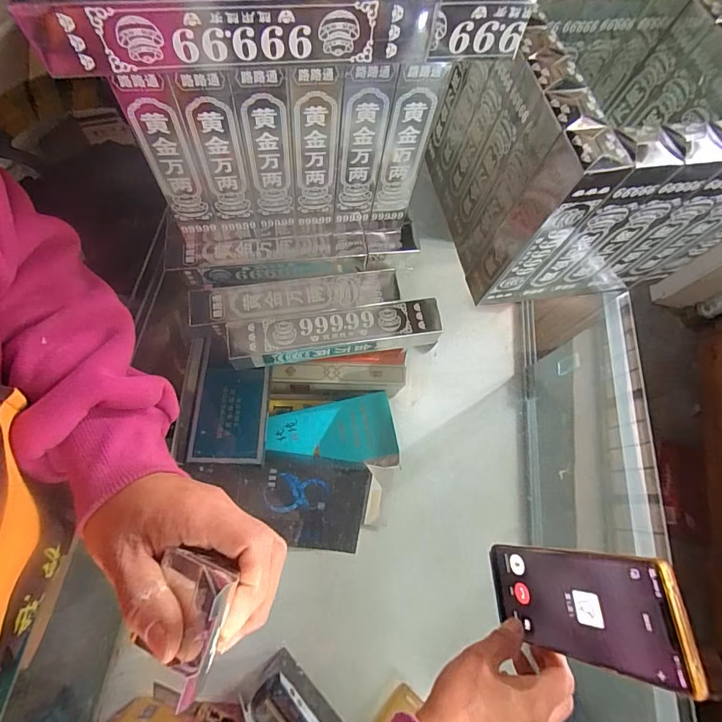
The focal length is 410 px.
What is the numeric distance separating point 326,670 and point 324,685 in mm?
15

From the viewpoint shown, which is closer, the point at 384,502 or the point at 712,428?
the point at 384,502

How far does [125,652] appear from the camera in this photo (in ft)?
1.879

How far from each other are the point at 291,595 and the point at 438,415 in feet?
1.100

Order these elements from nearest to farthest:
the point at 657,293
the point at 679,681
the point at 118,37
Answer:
the point at 118,37 < the point at 679,681 < the point at 657,293

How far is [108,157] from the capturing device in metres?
0.904

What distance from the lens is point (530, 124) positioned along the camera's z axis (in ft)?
1.122

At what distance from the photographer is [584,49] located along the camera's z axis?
41.5 centimetres

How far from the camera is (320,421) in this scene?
2.053 ft

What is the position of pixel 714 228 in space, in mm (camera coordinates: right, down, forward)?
(349, -134, 414)

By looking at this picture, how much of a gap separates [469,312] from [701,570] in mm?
999

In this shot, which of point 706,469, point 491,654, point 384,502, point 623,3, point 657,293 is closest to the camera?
point 491,654

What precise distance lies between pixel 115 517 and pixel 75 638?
0.345 meters

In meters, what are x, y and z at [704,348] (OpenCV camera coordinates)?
(1.009, -0.048, 1.267)

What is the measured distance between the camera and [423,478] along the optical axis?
0.657 m

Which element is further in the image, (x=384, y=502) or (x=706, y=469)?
(x=706, y=469)

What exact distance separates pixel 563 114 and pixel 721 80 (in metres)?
0.203

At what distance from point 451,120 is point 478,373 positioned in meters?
0.399

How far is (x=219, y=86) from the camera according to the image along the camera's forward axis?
279 millimetres

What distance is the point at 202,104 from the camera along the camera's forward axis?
0.290 meters

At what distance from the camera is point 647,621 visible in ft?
0.996

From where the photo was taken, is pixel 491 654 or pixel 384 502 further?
pixel 384 502

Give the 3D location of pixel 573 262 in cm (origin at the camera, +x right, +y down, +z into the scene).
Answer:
(22.0, -10.6, 43.1)
